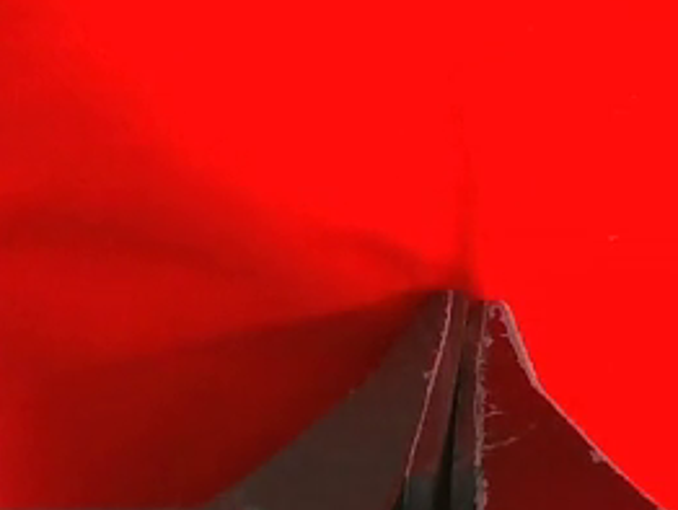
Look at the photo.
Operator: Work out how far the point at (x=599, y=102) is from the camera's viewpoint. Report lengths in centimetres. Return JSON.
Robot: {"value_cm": 15.4}
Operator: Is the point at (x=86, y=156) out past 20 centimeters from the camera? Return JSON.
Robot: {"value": false}
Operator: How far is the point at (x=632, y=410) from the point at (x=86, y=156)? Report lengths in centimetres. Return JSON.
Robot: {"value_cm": 10.8}
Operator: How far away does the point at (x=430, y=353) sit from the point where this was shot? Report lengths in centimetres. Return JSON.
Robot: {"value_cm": 11.9}
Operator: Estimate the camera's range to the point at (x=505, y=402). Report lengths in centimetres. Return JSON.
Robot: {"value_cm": 10.2}
